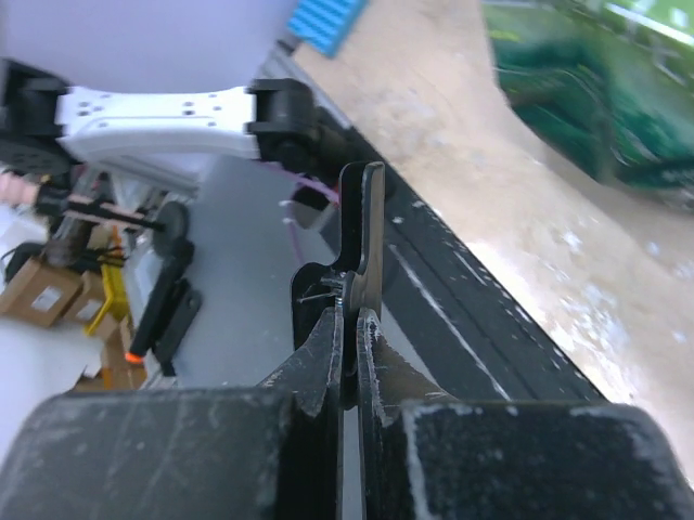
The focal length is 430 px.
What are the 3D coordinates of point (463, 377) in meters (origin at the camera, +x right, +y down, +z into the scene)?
(0.103, 0.107, 0.409)

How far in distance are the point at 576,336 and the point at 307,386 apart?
1.129 ft

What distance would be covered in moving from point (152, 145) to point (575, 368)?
1.520ft

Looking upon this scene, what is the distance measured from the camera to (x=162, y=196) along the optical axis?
0.874 meters

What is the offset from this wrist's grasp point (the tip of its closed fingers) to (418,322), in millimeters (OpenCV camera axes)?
(67, 41, 302)

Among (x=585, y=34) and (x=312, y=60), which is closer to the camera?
(x=585, y=34)

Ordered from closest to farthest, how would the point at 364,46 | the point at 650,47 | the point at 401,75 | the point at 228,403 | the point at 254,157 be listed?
the point at 228,403, the point at 650,47, the point at 254,157, the point at 401,75, the point at 364,46

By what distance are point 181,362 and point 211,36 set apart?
20.99 inches

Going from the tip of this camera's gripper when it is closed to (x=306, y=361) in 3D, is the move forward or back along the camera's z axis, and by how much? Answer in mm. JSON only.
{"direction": "back", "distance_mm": 54}

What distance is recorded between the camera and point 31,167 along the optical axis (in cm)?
43.9

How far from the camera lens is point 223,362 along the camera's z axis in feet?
2.135

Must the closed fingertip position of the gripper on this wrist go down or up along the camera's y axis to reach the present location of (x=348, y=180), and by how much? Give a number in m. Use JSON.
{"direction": "up", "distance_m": 0.049}

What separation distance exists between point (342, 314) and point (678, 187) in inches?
10.15

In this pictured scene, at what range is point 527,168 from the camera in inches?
16.22

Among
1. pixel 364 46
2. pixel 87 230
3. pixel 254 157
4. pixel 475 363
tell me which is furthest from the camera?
pixel 87 230

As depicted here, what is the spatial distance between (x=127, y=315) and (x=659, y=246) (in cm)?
259.9

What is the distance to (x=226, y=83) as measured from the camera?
0.720 m

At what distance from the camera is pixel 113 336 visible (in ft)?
7.835

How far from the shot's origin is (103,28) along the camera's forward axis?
1.912ft

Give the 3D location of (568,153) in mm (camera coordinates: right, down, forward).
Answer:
(167, -89, 331)

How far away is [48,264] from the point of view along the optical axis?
2.240 meters

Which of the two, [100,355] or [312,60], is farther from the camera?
[100,355]

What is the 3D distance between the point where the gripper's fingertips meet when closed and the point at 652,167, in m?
0.222

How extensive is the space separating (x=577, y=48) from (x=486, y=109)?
205 mm

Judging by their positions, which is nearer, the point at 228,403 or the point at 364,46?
the point at 228,403

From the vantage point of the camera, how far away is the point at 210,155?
781 mm

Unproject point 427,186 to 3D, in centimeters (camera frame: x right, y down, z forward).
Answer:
(8.1, -9.0, 48.1)
